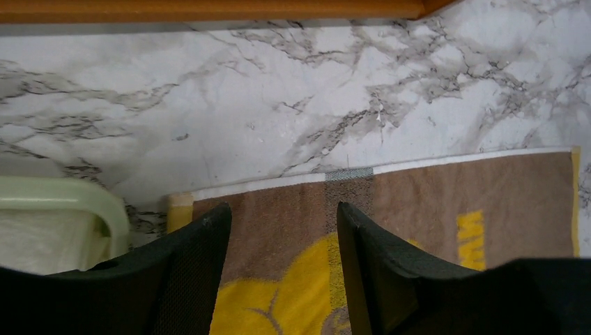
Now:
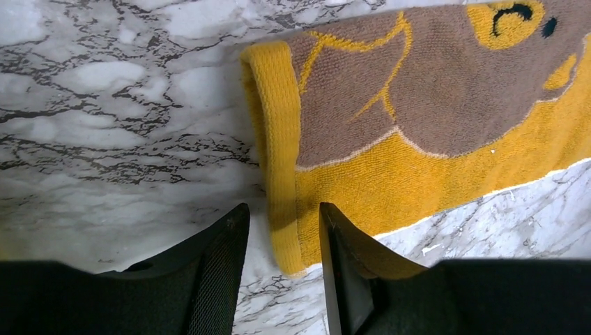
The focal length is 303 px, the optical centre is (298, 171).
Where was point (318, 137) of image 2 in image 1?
out of view
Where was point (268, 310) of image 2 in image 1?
out of view
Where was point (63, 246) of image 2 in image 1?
out of view
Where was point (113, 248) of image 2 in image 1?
out of view
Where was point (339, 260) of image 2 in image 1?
on the gripper
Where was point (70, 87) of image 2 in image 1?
out of view
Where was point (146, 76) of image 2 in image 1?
out of view
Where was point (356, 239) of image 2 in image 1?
on the gripper
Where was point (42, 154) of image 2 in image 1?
out of view
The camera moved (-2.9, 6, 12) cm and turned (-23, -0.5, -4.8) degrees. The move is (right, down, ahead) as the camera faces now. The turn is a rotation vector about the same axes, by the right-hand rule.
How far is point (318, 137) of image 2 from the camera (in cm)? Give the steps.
In image 1: out of view, so can't triangulate
Depth by eye ≈ 13.8 cm
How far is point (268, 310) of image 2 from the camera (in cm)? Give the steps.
In image 1: out of view, so can't triangulate
Depth by eye ≈ 19.3 cm
